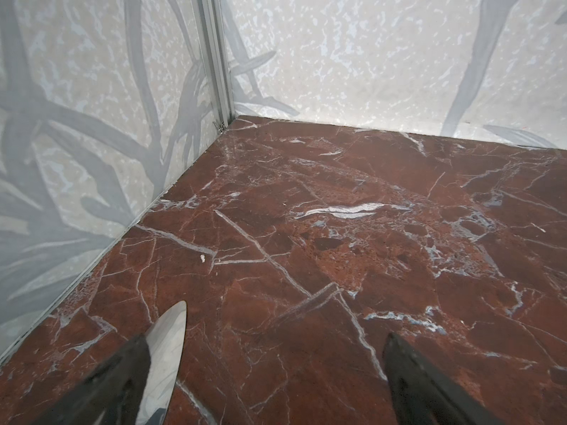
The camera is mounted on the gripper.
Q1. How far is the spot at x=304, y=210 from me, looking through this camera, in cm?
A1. 26.8 centimeters

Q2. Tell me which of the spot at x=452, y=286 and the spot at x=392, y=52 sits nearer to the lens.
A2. The spot at x=452, y=286

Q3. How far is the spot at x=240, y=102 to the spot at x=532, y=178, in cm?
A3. 44.4 centimeters

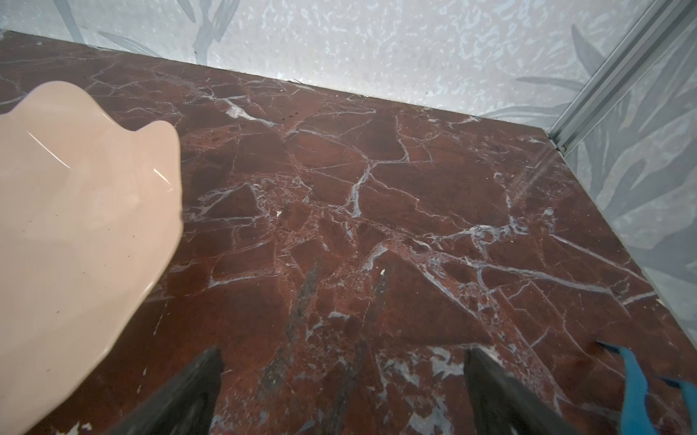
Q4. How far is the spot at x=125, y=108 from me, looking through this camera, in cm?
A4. 28.7 centimeters

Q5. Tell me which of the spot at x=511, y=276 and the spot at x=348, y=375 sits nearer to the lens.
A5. The spot at x=348, y=375

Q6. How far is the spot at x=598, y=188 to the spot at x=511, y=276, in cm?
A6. 28.4 centimeters

